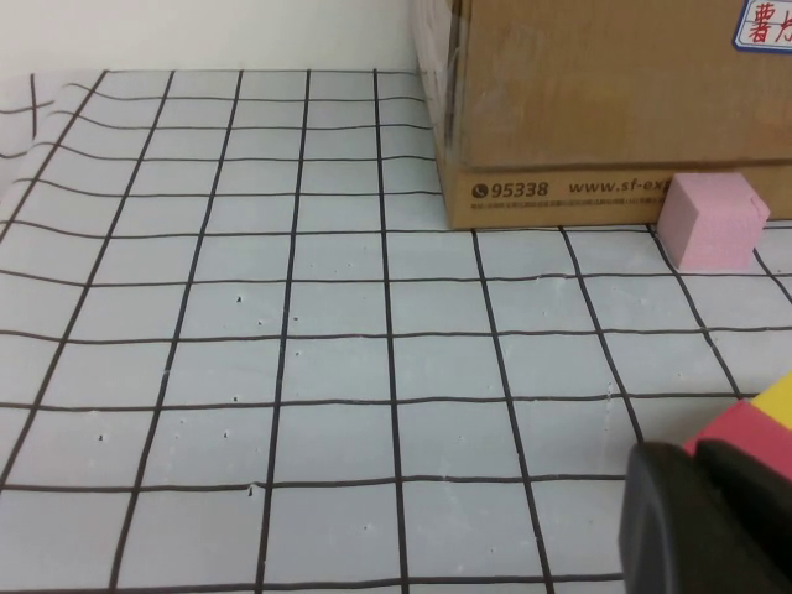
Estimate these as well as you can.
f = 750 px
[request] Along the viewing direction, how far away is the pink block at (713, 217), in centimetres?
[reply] Around 37.7 cm.
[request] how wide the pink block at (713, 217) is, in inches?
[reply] Close to 2.1 in.
